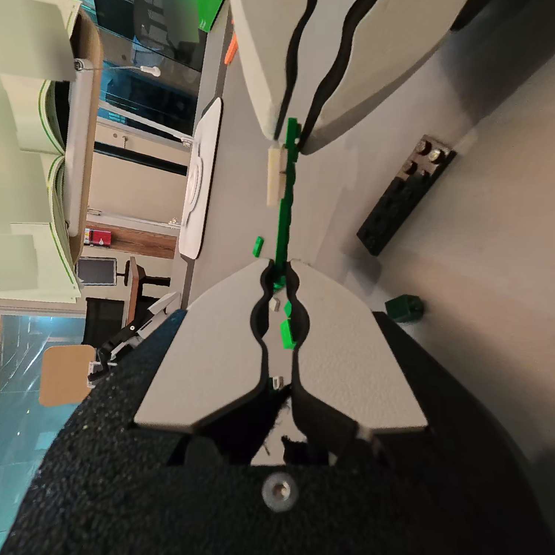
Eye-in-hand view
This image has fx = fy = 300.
What's the as-the-crow-flies distance from the grey table at (499,235) to the long black plate at (406,197)? (in inches) Digits only.
Answer: 1.4
Which has the larger depth value, the white tray at (200,182) or the green Lego plate at (283,220)?
Answer: white tray
Am I right that the long black plate at (406,197) is closer to the camera than the grey table at (499,235), or not? Return a boolean.
Answer: false
